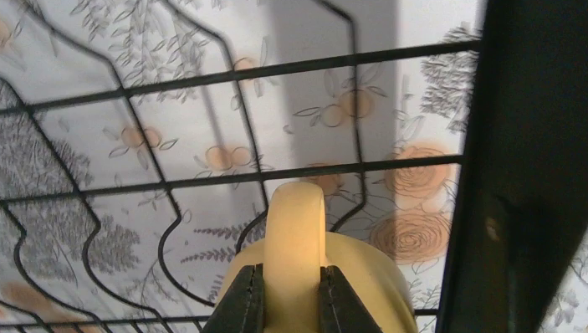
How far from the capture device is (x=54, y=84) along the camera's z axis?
0.135 meters

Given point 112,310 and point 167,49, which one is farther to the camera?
point 112,310

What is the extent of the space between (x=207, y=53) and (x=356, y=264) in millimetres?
88

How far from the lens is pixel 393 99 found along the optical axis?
133 millimetres

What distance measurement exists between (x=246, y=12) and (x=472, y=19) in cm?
7.2

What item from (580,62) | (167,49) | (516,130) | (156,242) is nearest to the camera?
(580,62)

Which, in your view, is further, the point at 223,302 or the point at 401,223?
the point at 401,223

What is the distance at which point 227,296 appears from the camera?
7.4cm

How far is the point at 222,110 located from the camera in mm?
139

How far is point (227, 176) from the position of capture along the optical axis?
16.0cm

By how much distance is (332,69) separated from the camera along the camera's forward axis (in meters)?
0.127

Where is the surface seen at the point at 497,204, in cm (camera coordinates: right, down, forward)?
(5.1, 1.0, 9.3)

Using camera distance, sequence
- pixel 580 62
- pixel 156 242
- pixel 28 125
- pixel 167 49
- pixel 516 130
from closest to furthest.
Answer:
pixel 580 62 < pixel 516 130 < pixel 167 49 < pixel 28 125 < pixel 156 242

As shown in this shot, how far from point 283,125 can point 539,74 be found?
0.087 metres

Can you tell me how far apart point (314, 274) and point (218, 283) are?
135 mm

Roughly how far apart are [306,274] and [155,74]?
91 mm

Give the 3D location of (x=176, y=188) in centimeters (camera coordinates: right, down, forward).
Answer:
(-5.4, 1.0, 16.5)

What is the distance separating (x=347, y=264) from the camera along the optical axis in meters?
0.115

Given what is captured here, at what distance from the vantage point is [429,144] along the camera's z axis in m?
0.144

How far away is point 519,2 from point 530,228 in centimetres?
4.9

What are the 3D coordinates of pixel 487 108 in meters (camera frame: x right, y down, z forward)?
(0.052, -0.016, 0.098)

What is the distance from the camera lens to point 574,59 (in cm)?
6.4

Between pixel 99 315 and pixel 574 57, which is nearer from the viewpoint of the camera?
pixel 574 57
